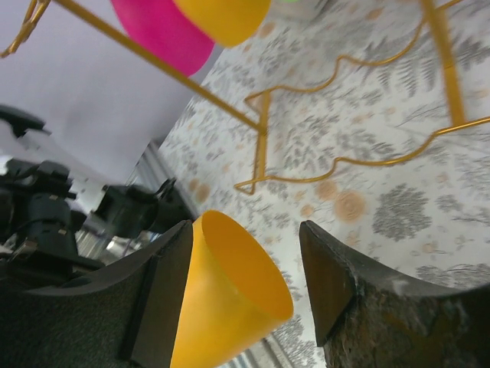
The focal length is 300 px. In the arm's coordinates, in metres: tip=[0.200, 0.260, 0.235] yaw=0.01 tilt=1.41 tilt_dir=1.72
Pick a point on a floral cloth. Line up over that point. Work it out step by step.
Floral cloth: pixel (416, 215)
Going straight down, the gripper lands at: (395, 284)
Offset right in the image ≈ 0.035 m
Offset up in the image ≈ 0.066 m
Image right, in the arm's axes = (cos(yaw), sin(yaw)) = (cos(0.01), sin(0.01)) = (1.000, 0.010)
Image up, in the arm's axes = (-sin(yaw), cos(yaw)) = (-0.010, 1.000)
Move = offset right · image right + offset up · image up = 0.035 · (1.000, 0.010) + 0.066 · (-0.010, 1.000) = (0.034, 0.066) m
New position = tip + move = (0.200, 0.260) + (0.034, 0.066) = (0.234, 0.326) m
Distance to move = √(0.034² + 0.066²) = 0.074 m
Lined up before moving (within 0.02 m)? 0.074 ≥ 0.02, so no
